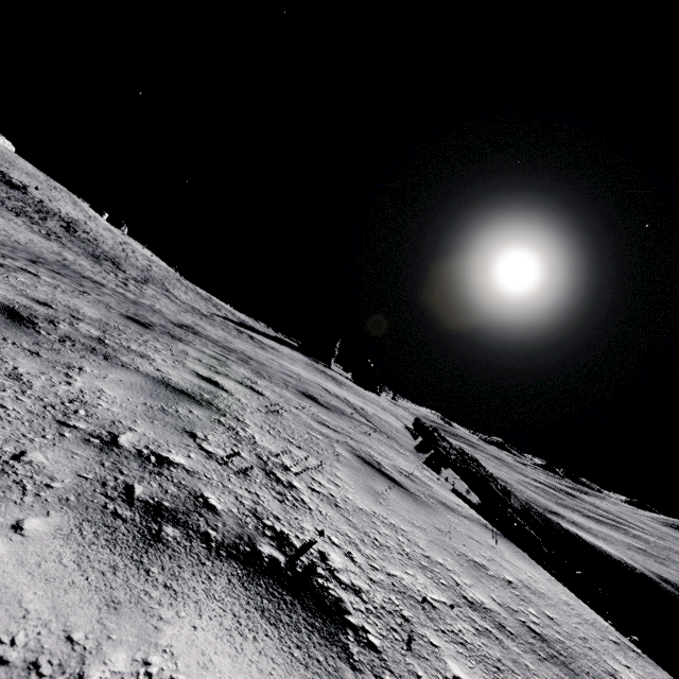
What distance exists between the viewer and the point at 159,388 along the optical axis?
286 centimetres

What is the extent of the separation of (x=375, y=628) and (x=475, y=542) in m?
2.58

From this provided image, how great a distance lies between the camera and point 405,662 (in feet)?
3.92

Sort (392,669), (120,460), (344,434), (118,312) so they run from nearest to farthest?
(392,669)
(120,460)
(344,434)
(118,312)

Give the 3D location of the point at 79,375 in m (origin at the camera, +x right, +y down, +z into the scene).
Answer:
(-1.77, 0.24, 2.30)

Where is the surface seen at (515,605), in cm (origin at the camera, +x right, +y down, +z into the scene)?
(124, 187, 239)

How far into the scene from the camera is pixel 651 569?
178 feet

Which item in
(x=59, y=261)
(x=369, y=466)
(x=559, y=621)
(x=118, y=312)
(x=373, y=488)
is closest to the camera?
(x=559, y=621)

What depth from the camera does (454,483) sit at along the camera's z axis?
12.4 meters

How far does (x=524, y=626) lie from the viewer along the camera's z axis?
2150mm

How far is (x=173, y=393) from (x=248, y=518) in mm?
1758

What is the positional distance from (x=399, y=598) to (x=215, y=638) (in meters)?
1.05

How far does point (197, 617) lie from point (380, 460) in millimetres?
4159

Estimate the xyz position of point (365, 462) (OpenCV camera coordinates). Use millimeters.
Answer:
(329, 1549, 4293)

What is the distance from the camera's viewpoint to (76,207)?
177ft

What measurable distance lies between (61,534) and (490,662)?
1804mm

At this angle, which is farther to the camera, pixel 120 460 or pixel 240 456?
pixel 240 456

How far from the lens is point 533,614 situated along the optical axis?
94.1 inches

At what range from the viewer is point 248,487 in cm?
184

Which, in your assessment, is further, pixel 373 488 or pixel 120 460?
pixel 373 488

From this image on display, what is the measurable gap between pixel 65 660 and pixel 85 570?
0.25m

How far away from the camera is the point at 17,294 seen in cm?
407

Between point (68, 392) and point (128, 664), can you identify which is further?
point (68, 392)
